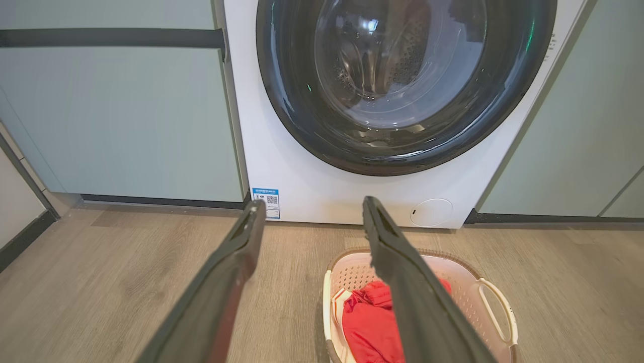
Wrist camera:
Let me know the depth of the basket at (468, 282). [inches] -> 18.3
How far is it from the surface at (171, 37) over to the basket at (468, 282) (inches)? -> 27.9
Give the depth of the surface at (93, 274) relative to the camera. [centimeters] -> 58.1
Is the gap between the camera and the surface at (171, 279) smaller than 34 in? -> yes
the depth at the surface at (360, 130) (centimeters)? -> 52.0
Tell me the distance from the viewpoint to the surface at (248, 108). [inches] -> 19.7
